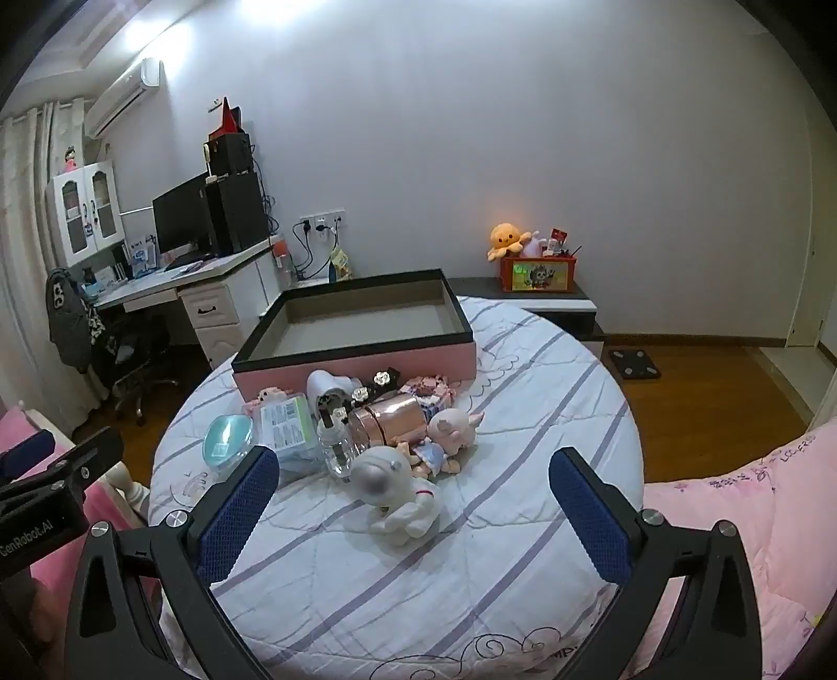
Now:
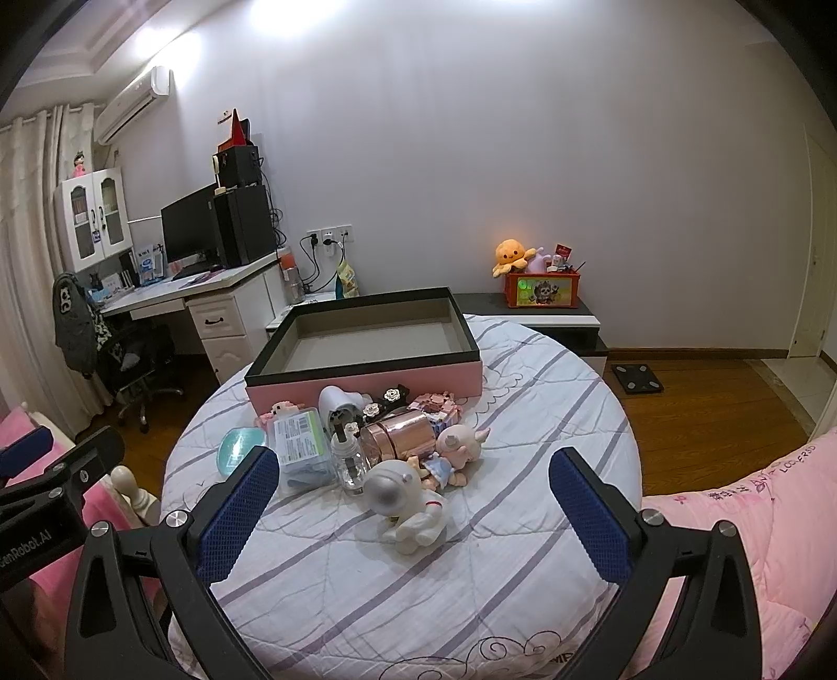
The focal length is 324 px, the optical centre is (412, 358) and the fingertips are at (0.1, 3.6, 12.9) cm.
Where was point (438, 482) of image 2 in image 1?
[430, 469]
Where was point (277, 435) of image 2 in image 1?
[263, 422]
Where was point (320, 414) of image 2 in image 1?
[308, 400]
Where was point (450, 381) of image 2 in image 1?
[442, 364]
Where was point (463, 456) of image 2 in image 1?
[457, 441]
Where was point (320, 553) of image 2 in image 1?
[308, 545]
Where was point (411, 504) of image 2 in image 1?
[400, 493]
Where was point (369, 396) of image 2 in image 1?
[358, 380]
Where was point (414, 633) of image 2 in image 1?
[405, 630]
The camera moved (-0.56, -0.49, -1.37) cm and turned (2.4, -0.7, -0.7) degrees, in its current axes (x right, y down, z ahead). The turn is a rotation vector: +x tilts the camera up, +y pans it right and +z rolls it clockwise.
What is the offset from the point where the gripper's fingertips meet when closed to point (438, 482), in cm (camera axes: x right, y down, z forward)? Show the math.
Match in image 1: (430, 469)
Lens distortion: small
Corrected for the turn = (430, 469) rotated by (-2.4, 0.7, 0.7) degrees = (433, 485)
Shift in x = 433 - 438 = -5 px, too small to triangulate
Depth by eye ≈ 25.5 cm
Right of the camera ≈ 2.2 cm
Down from the camera ≈ 10.3 cm
Offset = (right, down, depth) - fingertips = (2.2, 10.3, 25.5) - (0.1, 3.6, 12.9) = (2.1, 6.7, 12.6) cm
Would the fingertips close on that exact spot? no
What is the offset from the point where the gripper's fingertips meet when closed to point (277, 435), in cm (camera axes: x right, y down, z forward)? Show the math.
Match in image 1: (263, 422)
Lens distortion: too large to triangulate
Depth by eye ≈ 29.8 cm
Right of the camera ≈ -13.5 cm
Down from the camera ≈ 7.7 cm
Offset = (right, down, depth) - fingertips = (-13.5, 7.7, 29.8) - (0.1, 3.6, 12.9) = (-13.6, 4.1, 16.9) cm
Would the fingertips close on that exact spot? no
